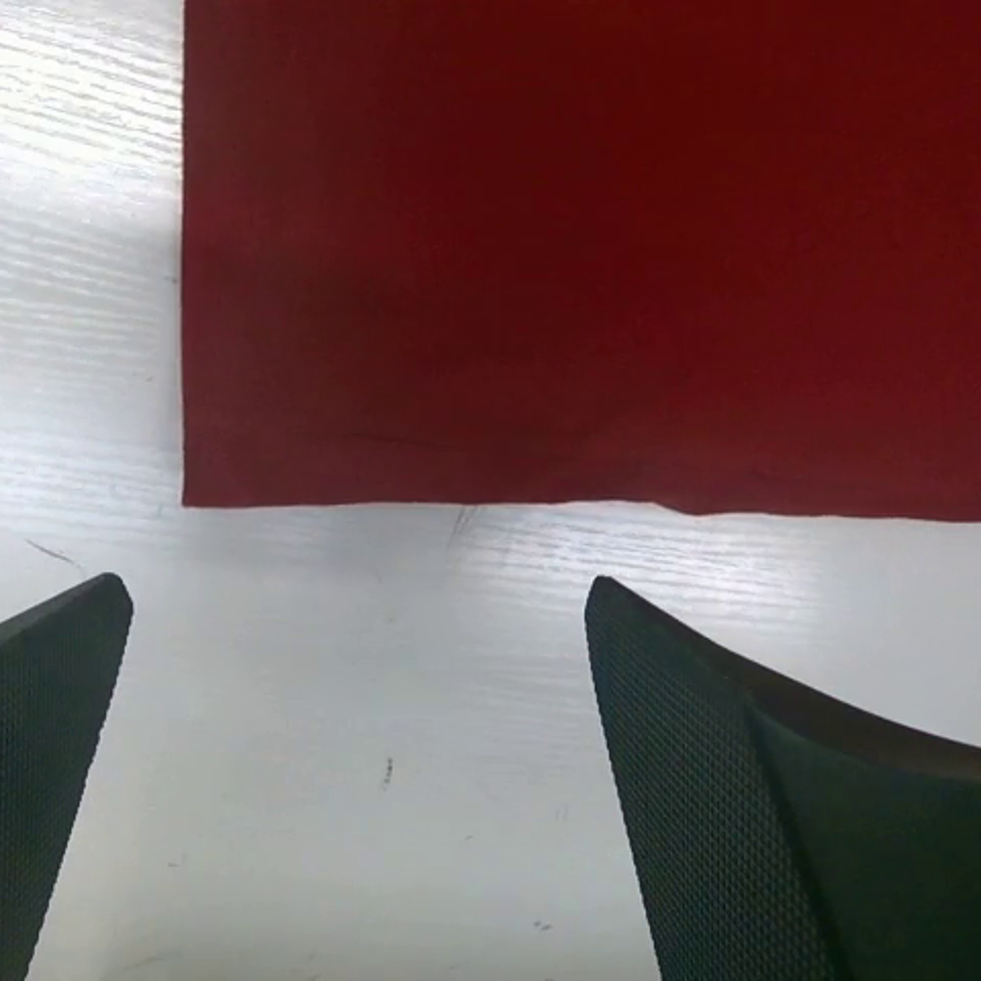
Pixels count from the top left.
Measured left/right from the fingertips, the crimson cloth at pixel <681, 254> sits 9 cm to the right.
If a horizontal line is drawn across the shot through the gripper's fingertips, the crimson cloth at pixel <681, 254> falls above it.
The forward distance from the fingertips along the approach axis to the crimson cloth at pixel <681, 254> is 12 cm.
